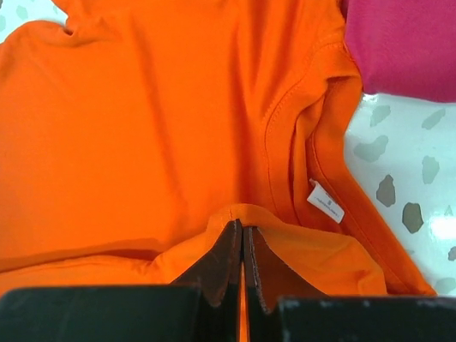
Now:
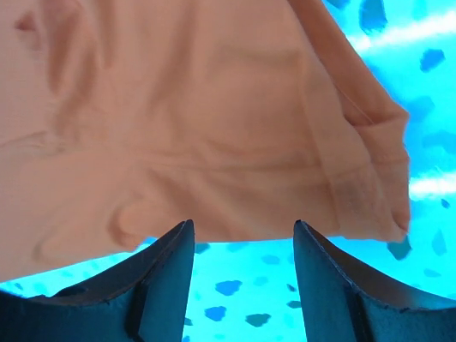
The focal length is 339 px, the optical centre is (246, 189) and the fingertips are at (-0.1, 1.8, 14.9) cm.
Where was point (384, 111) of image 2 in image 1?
[417, 283]
